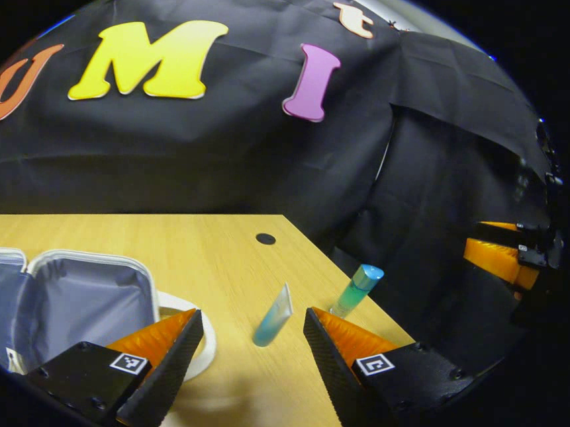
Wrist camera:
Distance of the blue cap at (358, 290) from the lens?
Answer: Looks like 0.291 metres.
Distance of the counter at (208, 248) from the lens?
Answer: Looks like 0.436 metres.
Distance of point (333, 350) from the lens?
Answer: Looks like 0.080 metres.
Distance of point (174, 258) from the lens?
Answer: Looks like 0.370 metres.
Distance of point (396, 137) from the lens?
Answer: Looks like 0.676 metres.
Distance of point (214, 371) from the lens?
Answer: Looks like 0.182 metres.
